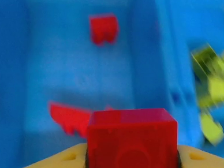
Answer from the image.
From the fingertips, the distance to the red brick at 131,156 comes to 0.7 inches.
